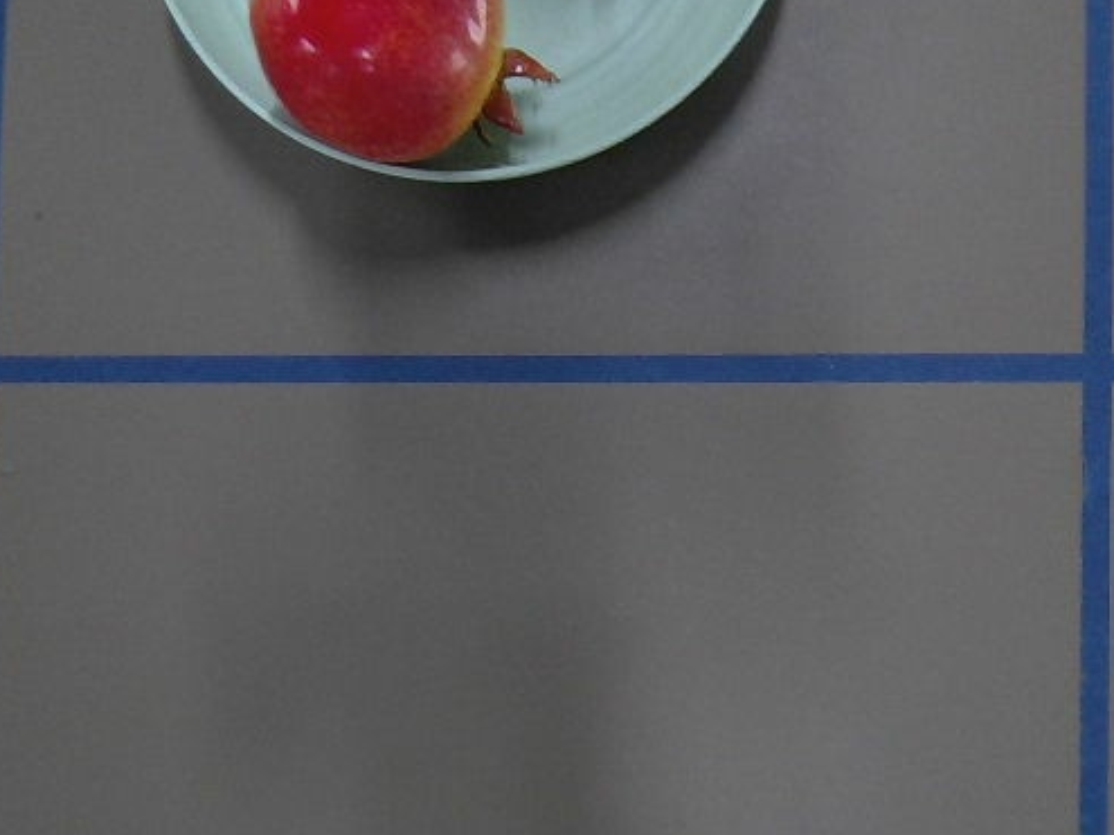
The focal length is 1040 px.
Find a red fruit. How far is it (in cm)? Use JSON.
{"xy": [388, 75], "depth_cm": 31.4}
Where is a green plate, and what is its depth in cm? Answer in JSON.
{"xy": [633, 52], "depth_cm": 36.5}
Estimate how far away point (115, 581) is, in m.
0.382
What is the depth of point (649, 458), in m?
0.376
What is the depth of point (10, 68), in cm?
38.6
